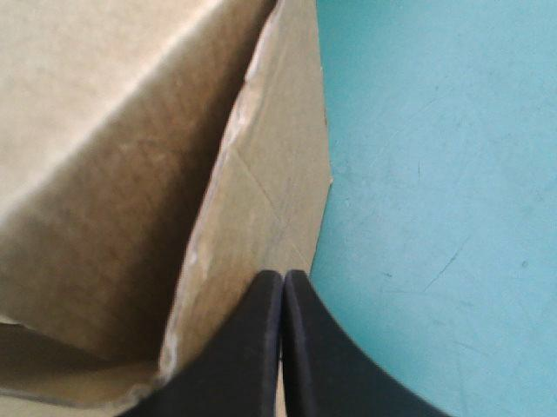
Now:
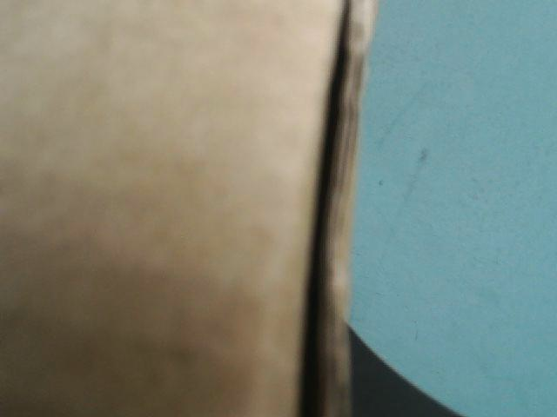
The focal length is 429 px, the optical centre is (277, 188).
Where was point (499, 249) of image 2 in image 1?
out of view
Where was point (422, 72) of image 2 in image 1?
out of view
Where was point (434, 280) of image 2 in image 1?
out of view
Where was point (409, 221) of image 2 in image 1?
[554, 328]
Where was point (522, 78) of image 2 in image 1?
out of view
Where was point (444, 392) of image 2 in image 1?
out of view
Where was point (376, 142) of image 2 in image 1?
[516, 220]
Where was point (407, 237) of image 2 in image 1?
[550, 348]
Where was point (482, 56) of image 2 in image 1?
out of view
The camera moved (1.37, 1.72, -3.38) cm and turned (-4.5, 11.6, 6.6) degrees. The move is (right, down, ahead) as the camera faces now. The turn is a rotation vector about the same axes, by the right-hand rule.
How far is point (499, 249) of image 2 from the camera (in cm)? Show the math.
In image 1: out of view, so can't triangulate
Depth ≈ 29.1 cm
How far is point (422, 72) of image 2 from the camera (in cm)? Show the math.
In image 1: out of view, so can't triangulate
Depth ≈ 31.4 cm
